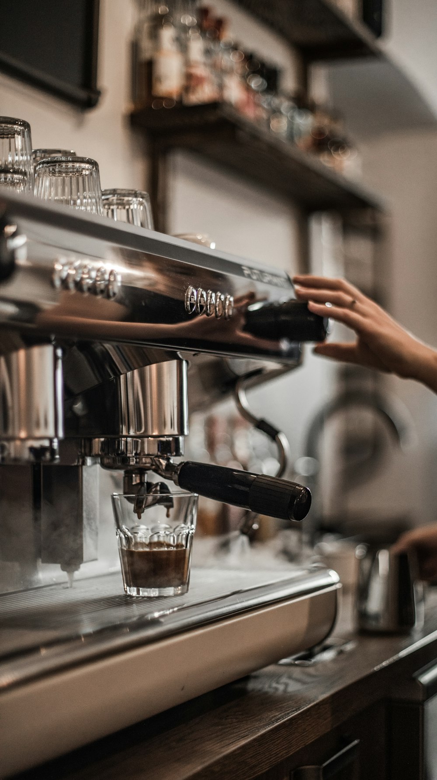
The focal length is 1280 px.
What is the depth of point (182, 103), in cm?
185.6
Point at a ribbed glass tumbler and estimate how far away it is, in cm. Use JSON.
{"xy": [155, 541], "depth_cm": 124.4}
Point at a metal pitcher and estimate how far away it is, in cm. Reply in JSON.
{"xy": [388, 590], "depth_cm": 160.7}
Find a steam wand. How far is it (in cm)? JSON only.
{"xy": [268, 432], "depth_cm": 144.5}
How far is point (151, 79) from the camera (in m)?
1.870
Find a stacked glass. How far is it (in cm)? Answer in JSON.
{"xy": [69, 182], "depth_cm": 123.6}
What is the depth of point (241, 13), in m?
2.308
